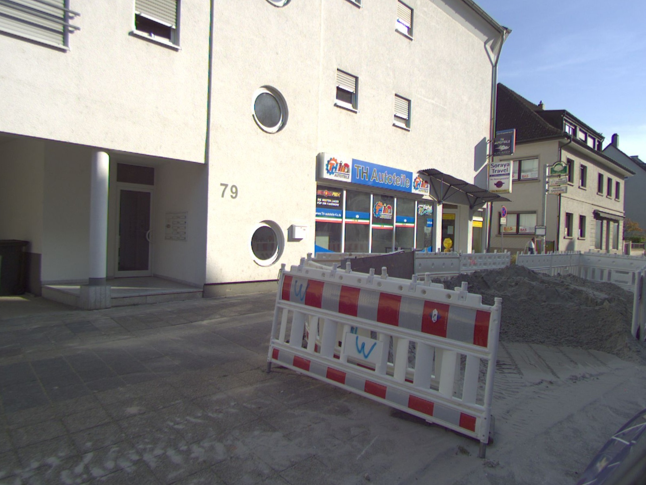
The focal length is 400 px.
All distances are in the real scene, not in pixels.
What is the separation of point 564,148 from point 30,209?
85.2ft

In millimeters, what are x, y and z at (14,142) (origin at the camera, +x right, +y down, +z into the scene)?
(-6817, -2112, 8515)

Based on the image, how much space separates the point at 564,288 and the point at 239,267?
585cm

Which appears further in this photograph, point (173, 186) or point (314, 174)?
point (314, 174)

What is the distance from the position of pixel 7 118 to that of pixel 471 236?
14.4m

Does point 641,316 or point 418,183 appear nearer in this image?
point 641,316

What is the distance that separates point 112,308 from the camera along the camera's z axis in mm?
6470

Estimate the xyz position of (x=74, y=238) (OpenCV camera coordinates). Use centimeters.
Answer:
(-508, -8, 797)

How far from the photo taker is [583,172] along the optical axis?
27.7 metres

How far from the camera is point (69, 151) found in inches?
309

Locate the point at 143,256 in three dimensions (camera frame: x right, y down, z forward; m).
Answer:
(-4.75, 0.35, 10.37)

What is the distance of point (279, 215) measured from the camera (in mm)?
8994

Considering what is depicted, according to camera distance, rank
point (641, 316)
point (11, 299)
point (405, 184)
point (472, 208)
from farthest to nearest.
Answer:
point (472, 208)
point (405, 184)
point (11, 299)
point (641, 316)

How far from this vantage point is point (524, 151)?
82.2 ft

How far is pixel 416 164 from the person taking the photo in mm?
12828

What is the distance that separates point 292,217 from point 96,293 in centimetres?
437

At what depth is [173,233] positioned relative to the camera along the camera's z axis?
8.90m

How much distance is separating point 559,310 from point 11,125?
339 inches

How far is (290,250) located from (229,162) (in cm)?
239

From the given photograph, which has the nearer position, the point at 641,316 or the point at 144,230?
the point at 641,316

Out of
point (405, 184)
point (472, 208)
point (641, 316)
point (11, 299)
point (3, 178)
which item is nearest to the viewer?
point (641, 316)

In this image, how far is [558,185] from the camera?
2104 cm

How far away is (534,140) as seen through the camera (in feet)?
79.9
